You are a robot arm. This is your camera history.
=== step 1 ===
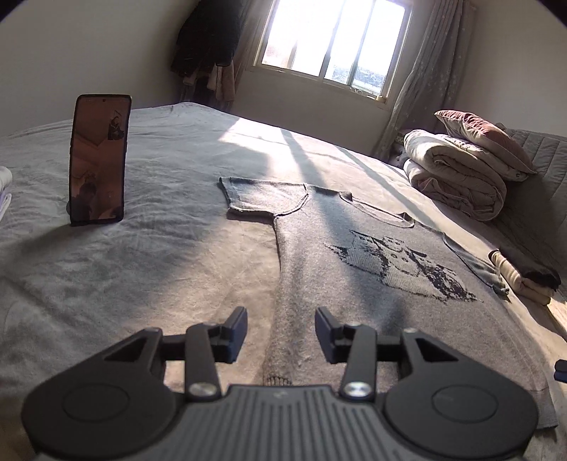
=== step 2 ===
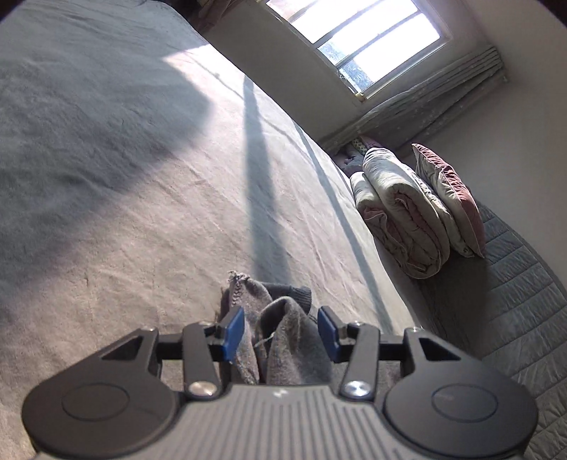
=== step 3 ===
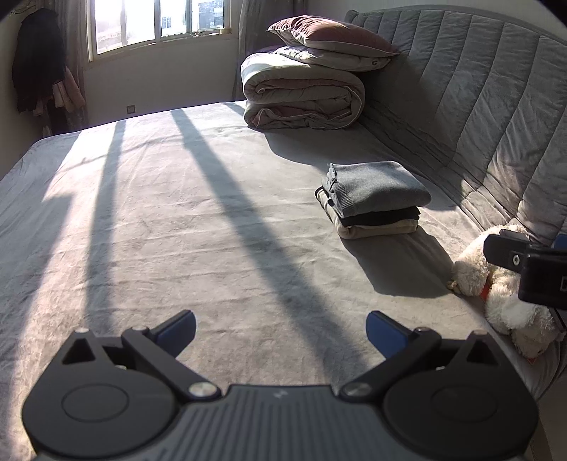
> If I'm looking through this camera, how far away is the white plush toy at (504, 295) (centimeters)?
Around 35.4 centimetres
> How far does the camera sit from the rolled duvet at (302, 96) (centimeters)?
Around 92.3 centimetres
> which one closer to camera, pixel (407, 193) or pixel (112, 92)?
Pixel (407, 193)
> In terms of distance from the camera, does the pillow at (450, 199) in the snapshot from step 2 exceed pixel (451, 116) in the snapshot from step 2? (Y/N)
N
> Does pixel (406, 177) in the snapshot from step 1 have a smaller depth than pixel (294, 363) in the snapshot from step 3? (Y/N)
N
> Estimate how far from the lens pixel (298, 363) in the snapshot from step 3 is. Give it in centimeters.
Around 32.3 centimetres
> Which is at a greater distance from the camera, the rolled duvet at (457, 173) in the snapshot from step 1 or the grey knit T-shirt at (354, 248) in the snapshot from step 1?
The rolled duvet
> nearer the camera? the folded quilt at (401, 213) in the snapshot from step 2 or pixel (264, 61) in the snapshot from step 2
The folded quilt at (401, 213) in the snapshot from step 2
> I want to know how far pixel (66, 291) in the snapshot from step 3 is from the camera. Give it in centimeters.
Around 37.3 centimetres
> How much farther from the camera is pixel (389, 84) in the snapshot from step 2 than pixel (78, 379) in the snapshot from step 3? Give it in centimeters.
187.6 centimetres
